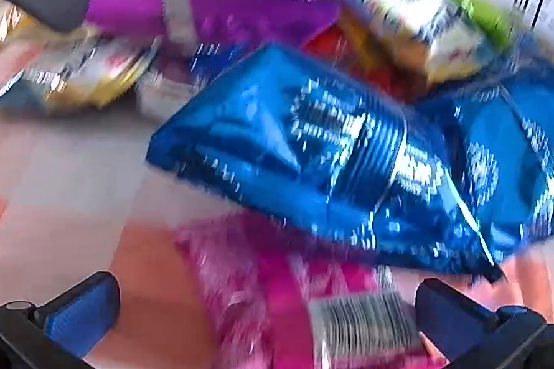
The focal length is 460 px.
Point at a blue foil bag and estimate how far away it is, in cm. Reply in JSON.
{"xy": [296, 141], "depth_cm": 10.3}
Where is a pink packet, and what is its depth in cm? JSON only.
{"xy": [299, 323], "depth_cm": 12.0}
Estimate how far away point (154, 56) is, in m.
0.19
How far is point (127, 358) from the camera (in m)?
0.13
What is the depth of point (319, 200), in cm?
10.5
